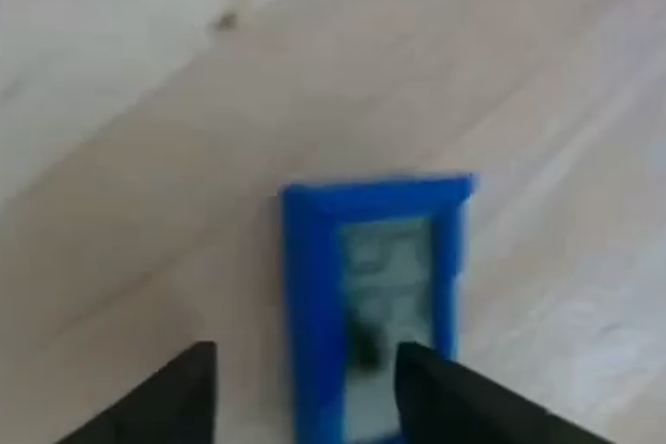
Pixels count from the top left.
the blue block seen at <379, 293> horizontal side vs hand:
Right
